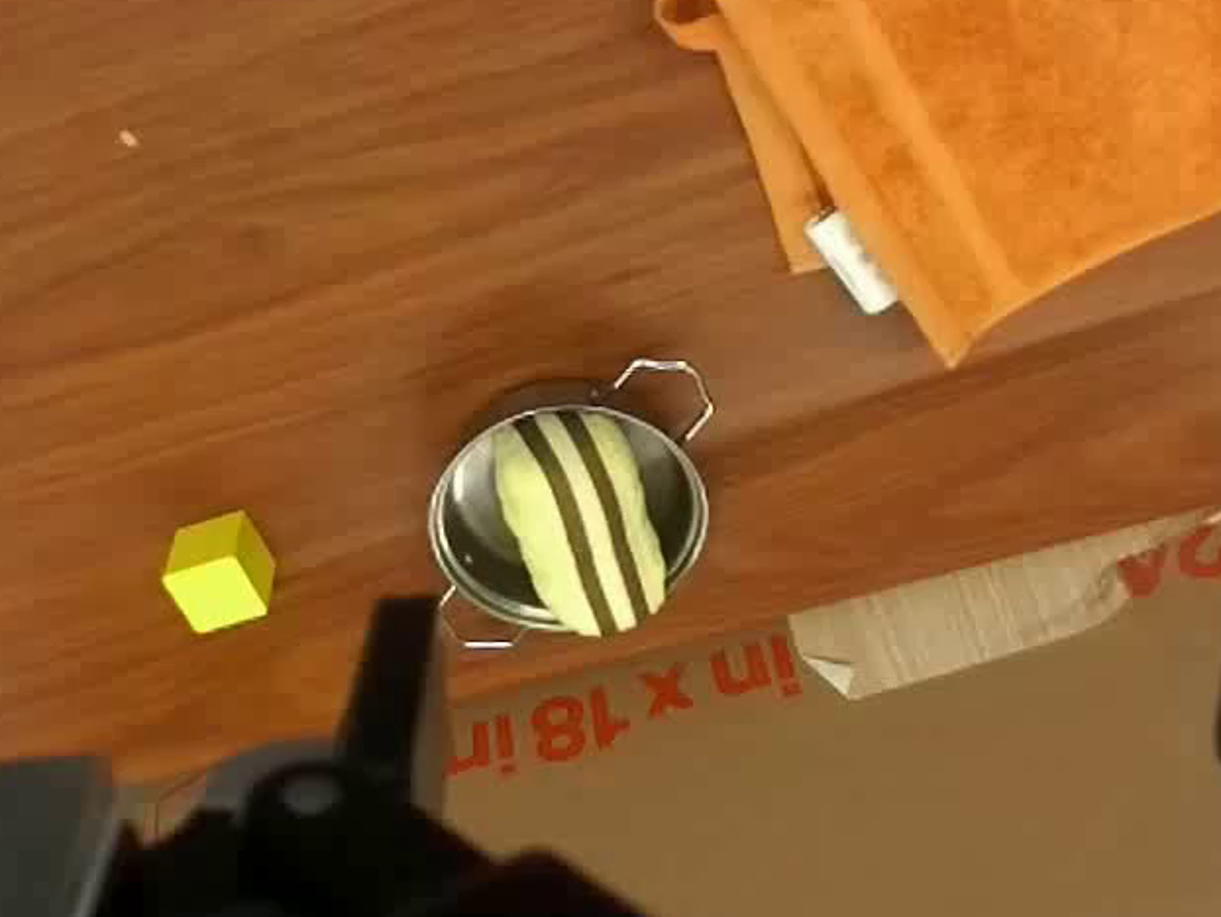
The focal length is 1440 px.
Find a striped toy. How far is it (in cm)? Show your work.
Pixel: (580, 519)
Endpoints: (548, 410), (610, 634)
Span in the image = sqrt((610 - 548)^2 + (634 - 410)^2) = 232 px
Actual span ≈ 8.4 cm
Depth = focal length * actual span / span in the image = 1440 * 8.4 / 232 = 52.1 cm
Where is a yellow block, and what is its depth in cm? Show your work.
Pixel: (220, 572)
Endpoints: (165, 590), (272, 557)
Span in the image = sqrt((272 - 165)^2 + (590 - 557)^2) = 112 px
Actual span ≈ 4.1 cm
Depth = focal length * actual span / span in the image = 1440 * 4.1 / 112 = 52.7 cm
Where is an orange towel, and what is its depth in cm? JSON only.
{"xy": [1074, 18], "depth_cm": 42.9}
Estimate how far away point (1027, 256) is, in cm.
47.2
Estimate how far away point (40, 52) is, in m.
0.434
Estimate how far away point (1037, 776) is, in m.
0.537
